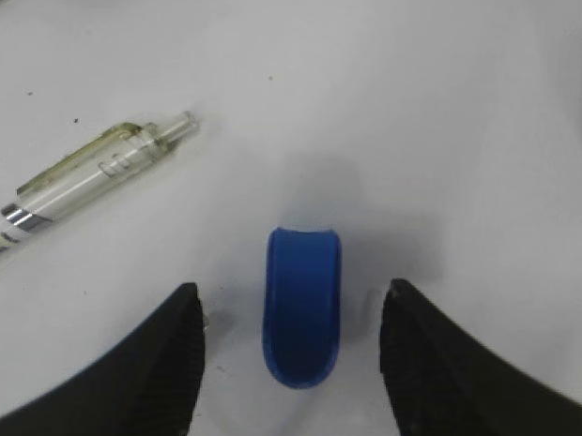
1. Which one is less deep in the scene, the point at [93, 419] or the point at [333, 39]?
The point at [93, 419].
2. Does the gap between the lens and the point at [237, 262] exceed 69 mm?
Yes.
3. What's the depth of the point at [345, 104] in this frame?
145 mm.
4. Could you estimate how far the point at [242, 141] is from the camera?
146 mm.
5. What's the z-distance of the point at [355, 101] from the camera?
145 mm.
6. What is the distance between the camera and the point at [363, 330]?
150 mm.
